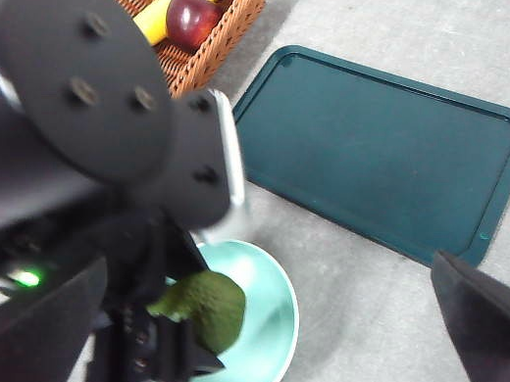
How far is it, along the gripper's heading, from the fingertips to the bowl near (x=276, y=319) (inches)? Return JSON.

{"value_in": 6.6}

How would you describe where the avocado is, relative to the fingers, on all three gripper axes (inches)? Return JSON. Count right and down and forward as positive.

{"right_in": -1.3, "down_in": 3.4, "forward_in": 3.5}

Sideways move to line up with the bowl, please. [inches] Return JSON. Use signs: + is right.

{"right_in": 0.2}

